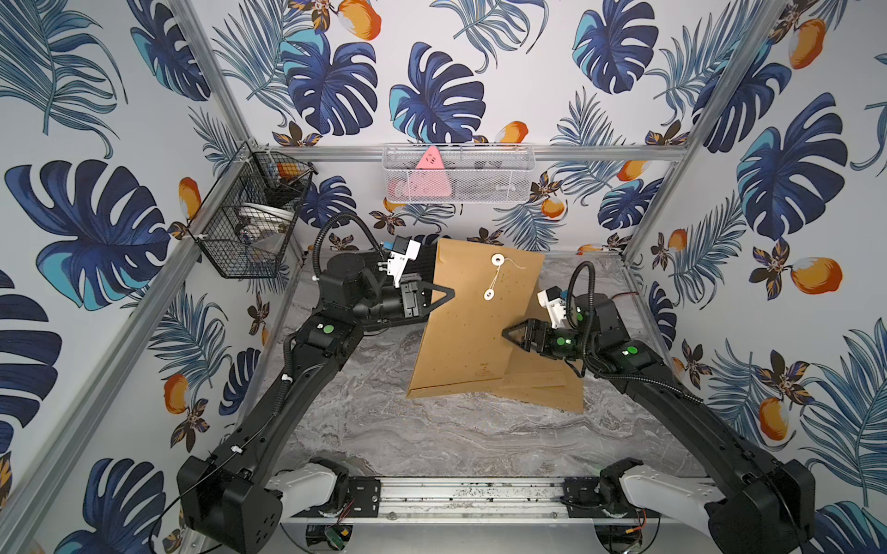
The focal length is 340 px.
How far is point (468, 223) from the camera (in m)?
1.188
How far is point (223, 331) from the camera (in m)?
0.862
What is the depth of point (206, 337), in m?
0.797
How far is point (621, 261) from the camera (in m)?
1.252
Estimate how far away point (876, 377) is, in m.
0.527
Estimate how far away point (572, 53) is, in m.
0.780
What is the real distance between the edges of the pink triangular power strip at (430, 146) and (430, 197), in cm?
13.4
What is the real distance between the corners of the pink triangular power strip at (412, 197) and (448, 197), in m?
0.096
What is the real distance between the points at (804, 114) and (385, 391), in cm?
106.5
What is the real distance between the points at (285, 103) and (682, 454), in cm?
129.4
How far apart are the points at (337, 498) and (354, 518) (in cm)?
10.6
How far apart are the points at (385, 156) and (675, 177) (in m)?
0.826
